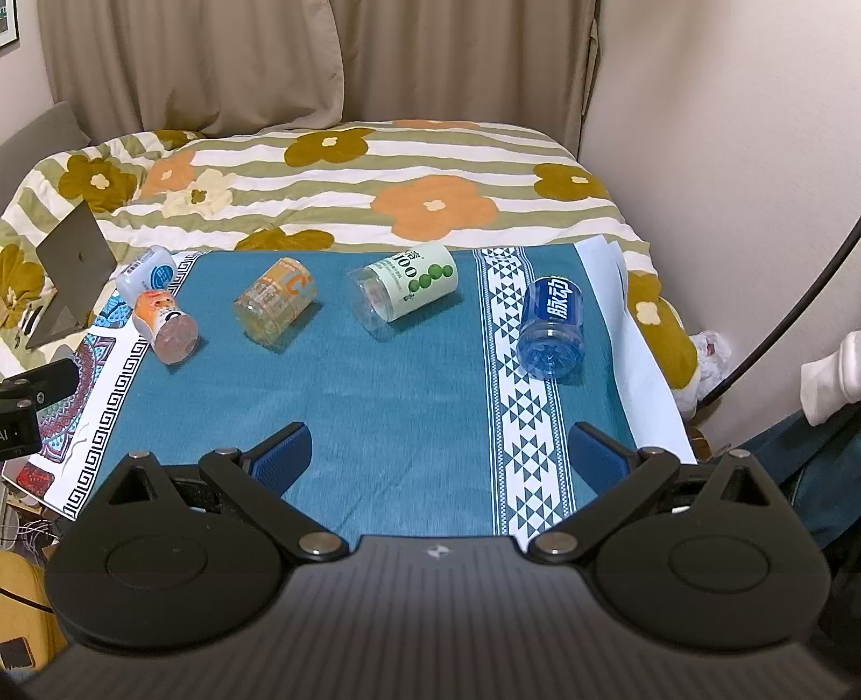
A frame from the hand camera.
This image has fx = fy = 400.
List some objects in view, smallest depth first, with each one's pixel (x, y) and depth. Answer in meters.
1. blue plastic bottle: [550, 345], 0.353 m
2. clear bottle with orange label: [265, 310], 0.367 m
3. clear bottle with green label: [383, 292], 0.389 m
4. white and blue bottle: [155, 268], 0.414 m
5. white plastic bag: [714, 353], 0.725 m
6. striped floral bedspread: [396, 185], 0.970 m
7. beige curtain: [526, 63], 1.234 m

